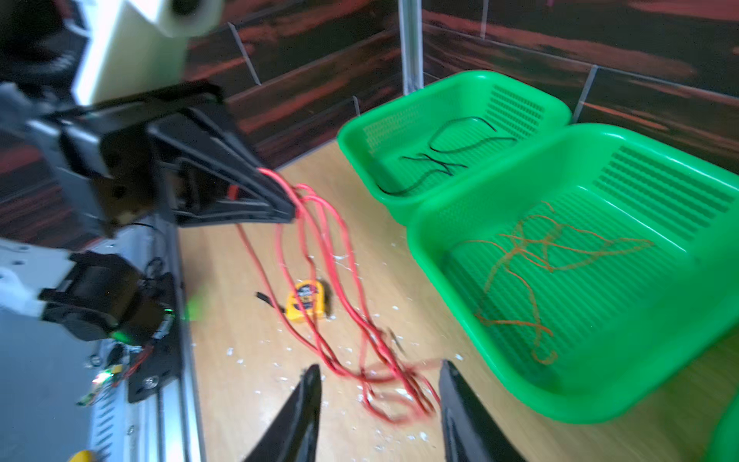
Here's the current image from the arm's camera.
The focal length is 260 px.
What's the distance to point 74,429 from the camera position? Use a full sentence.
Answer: Point 74,429 appears at a camera distance of 350 millimetres.
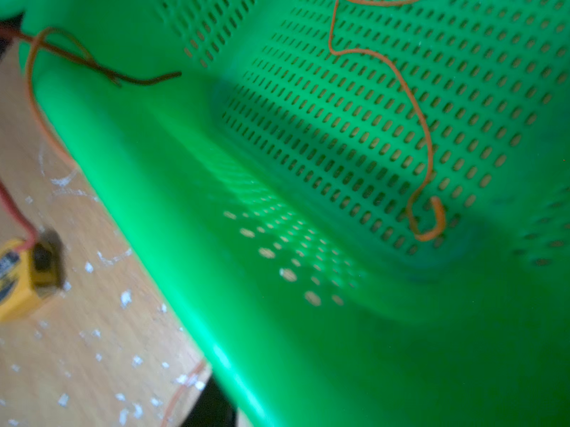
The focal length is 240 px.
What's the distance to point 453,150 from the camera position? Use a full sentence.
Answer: Point 453,150 appears at a camera distance of 125 millimetres.
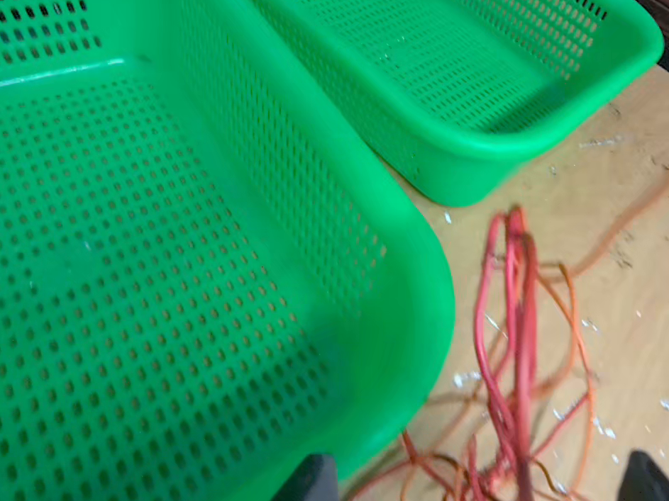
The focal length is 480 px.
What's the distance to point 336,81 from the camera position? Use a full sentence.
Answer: Point 336,81 appears at a camera distance of 296 millimetres.
